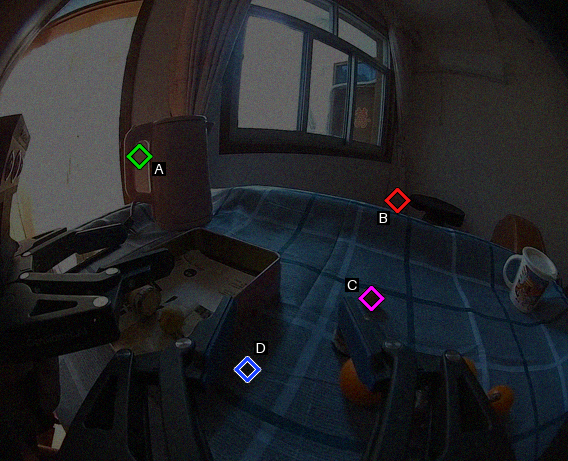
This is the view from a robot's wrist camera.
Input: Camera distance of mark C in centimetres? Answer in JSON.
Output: {"result_cm": 24.0}
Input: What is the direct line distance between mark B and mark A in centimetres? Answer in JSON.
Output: {"result_cm": 237.7}
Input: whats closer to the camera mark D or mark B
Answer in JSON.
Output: {"result": "mark D"}
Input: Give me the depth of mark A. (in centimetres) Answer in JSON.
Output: {"result_cm": 81.5}
